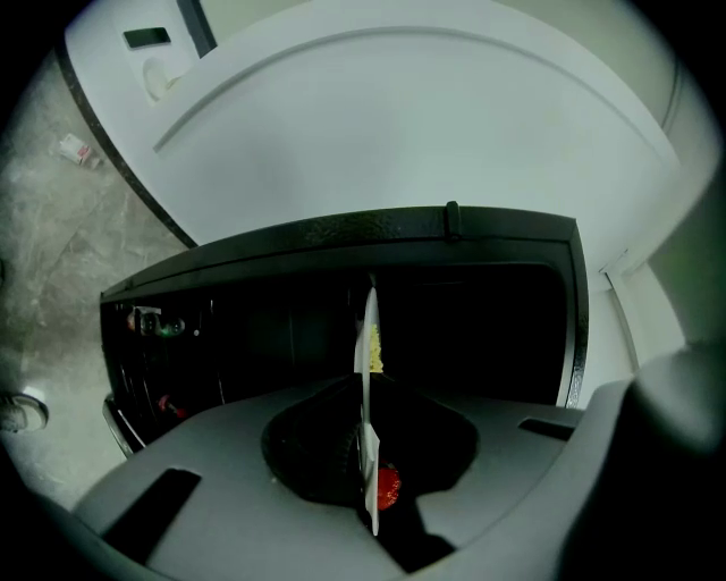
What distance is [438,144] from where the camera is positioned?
33.0cm

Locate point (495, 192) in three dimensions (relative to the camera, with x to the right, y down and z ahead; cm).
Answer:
(39.7, -29.9, 41.2)

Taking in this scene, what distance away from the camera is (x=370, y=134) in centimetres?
32.3

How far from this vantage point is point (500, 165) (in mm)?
339

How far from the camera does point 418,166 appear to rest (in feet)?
1.262

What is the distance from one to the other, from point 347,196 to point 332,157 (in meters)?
0.114

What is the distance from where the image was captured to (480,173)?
37.2 centimetres

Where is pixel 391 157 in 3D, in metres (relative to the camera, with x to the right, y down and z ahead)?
(0.067, -0.336, 0.370)

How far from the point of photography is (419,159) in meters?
0.369

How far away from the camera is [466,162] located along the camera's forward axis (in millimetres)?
356

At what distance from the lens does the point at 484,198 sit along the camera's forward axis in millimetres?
432

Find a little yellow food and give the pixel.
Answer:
(372, 348)
